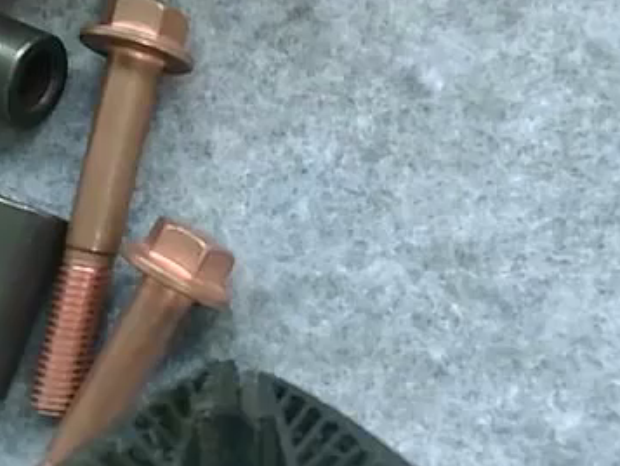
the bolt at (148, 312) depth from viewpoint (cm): 12.3
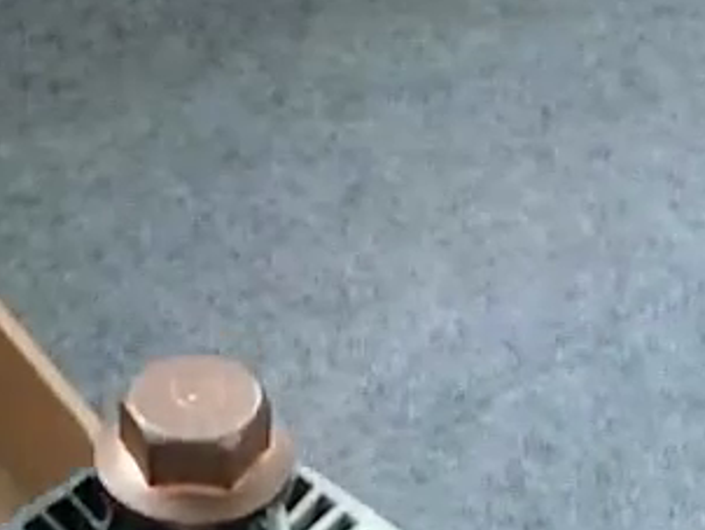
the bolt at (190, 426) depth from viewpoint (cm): 11.0
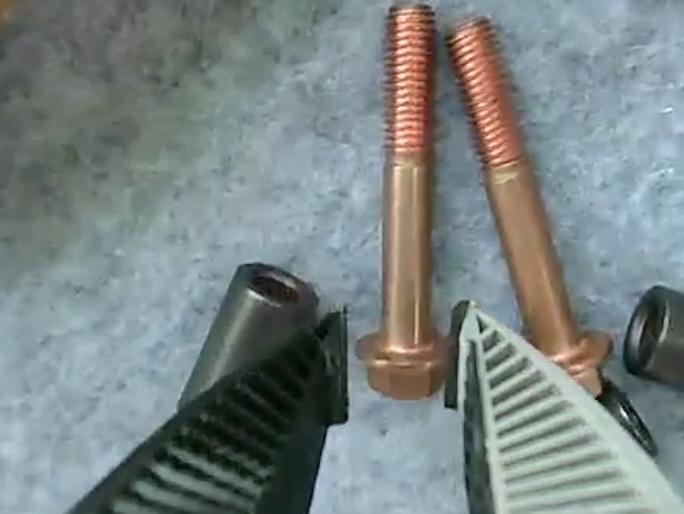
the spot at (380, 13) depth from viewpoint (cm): 13.3
